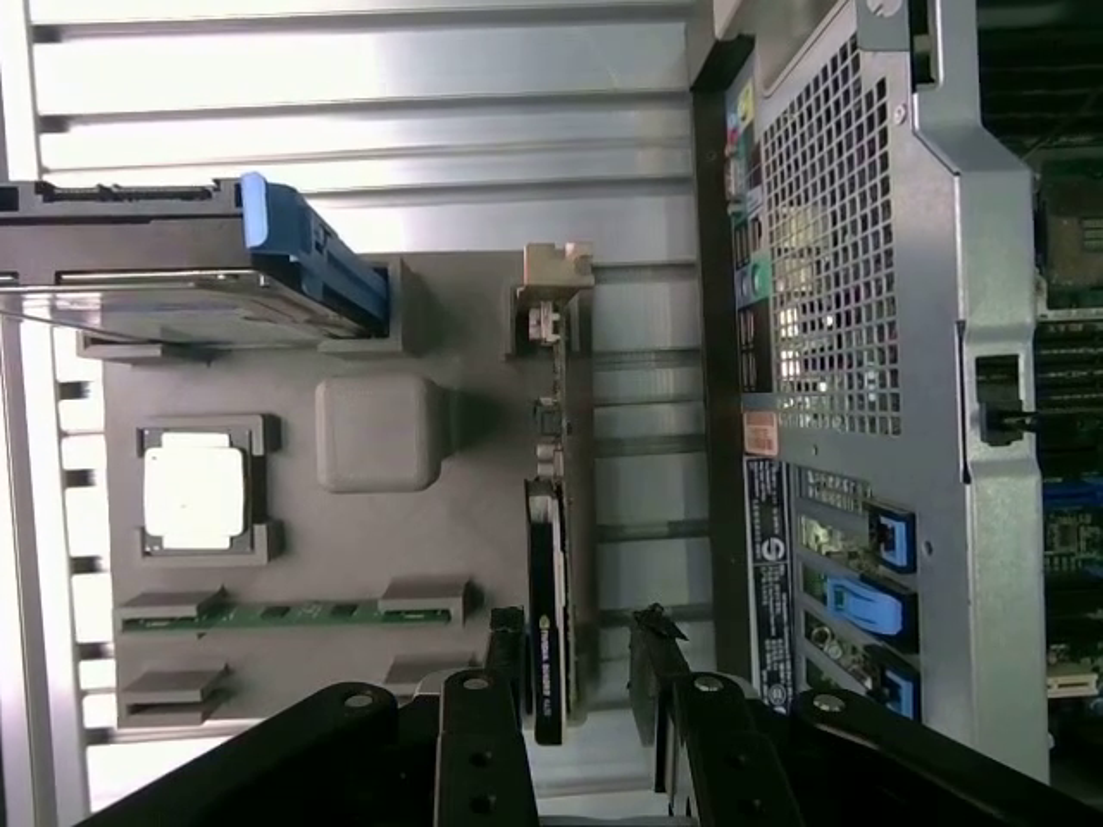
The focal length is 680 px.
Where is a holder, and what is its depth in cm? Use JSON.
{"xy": [180, 691], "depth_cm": 28.0}
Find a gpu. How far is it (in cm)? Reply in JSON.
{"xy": [543, 596], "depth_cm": 23.3}
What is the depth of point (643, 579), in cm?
31.7
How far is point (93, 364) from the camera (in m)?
0.307
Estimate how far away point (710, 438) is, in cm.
29.9
